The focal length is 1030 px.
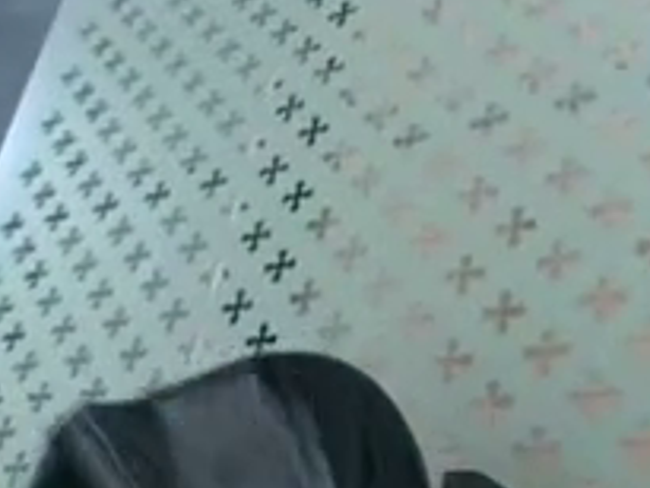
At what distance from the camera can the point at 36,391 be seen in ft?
0.71

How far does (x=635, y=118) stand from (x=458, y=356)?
47 mm

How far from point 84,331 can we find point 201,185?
4.0 centimetres

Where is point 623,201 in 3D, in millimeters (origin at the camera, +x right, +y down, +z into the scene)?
(46, -6, 158)

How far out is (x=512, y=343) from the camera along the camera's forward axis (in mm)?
155

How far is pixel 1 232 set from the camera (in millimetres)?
257

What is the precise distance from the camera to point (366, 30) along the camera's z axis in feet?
0.71

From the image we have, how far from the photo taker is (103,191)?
24.2 cm

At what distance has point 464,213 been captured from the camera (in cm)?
17.5

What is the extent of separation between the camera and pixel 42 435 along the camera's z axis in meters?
0.21

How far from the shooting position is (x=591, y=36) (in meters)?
0.18

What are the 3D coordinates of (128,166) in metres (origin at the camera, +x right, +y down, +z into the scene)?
(-0.045, -0.018, 0.242)

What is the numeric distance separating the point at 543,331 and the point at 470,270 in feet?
0.06

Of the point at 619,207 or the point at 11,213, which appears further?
the point at 11,213

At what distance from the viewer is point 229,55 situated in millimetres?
242

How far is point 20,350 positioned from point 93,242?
2.9 centimetres

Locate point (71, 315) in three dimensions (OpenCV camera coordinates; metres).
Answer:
(-0.055, 0.016, 0.224)

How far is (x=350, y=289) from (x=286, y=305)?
0.01m

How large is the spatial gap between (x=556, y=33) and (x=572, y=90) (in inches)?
0.59
